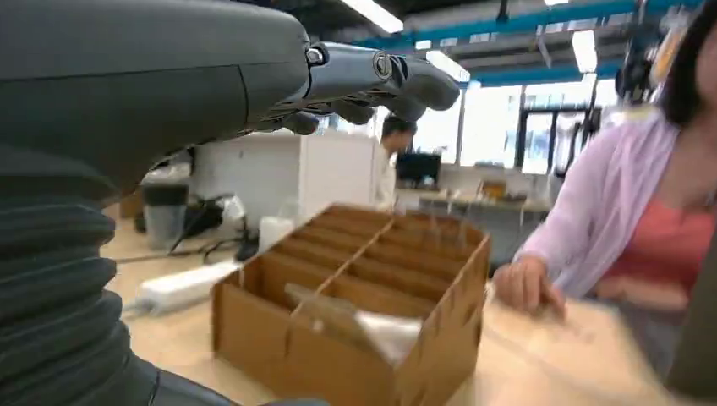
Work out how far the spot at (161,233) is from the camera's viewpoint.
Roughly 27.7 in.
